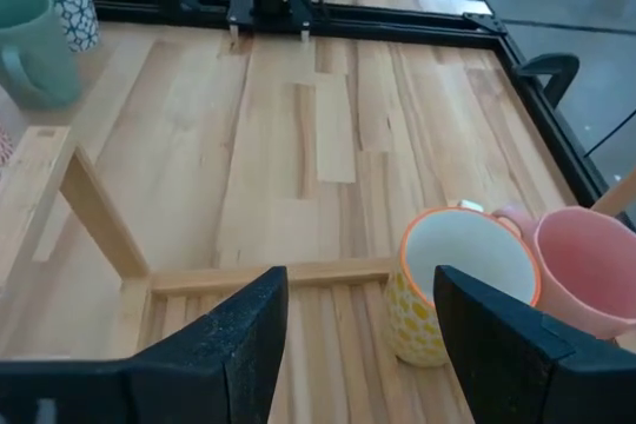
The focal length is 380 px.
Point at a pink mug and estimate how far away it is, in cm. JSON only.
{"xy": [605, 278], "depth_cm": 28.1}
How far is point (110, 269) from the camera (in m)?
0.324
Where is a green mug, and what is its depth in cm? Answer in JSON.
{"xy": [30, 42], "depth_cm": 37.4}
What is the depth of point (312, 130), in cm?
46.0
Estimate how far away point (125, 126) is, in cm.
43.1
